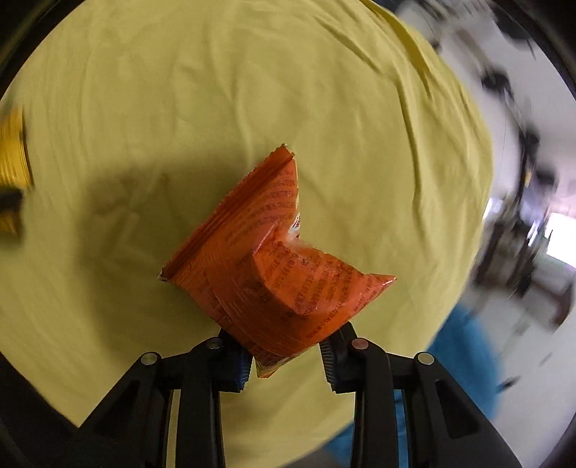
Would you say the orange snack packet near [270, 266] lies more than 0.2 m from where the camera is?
no

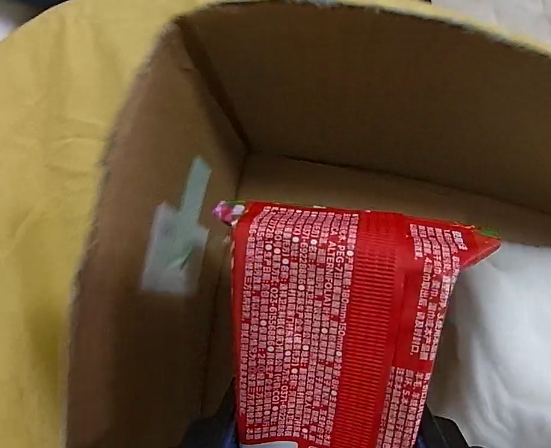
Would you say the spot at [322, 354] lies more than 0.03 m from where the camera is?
yes

